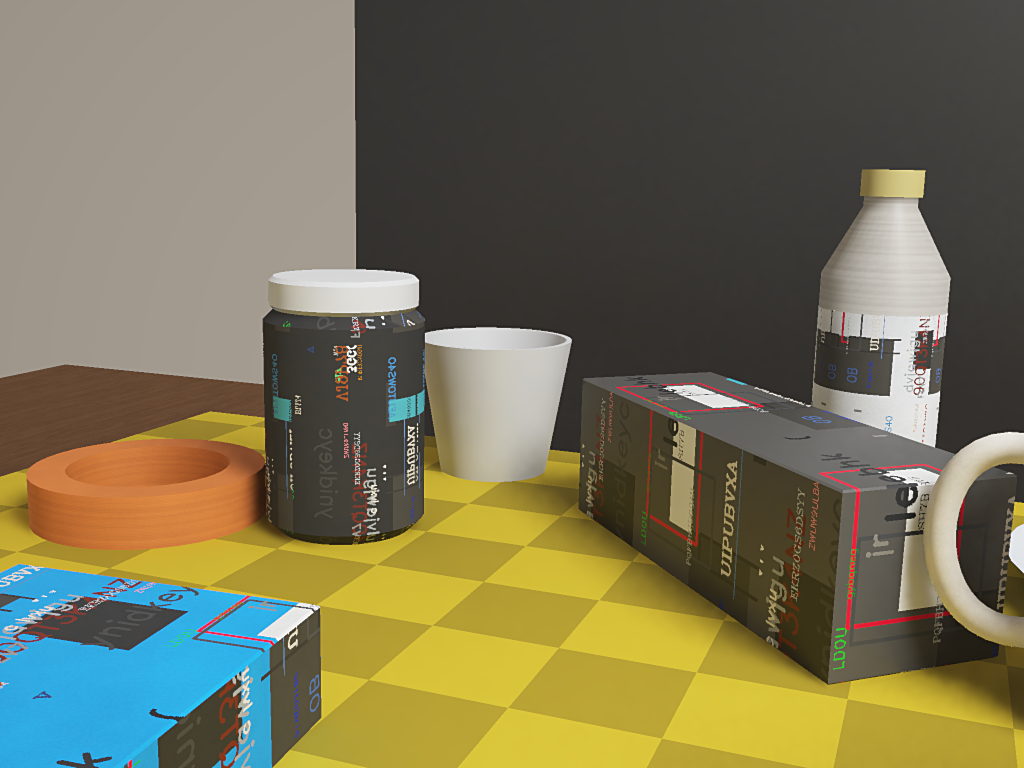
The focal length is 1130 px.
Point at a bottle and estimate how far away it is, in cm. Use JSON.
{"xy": [884, 314], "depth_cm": 54.5}
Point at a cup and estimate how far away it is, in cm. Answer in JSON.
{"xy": [494, 399], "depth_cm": 60.1}
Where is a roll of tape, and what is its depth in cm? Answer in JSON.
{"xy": [147, 507], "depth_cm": 49.6}
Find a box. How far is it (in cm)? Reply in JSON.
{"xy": [791, 519], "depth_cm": 39.4}
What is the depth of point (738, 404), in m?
0.500
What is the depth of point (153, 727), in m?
0.265
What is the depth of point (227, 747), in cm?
29.3
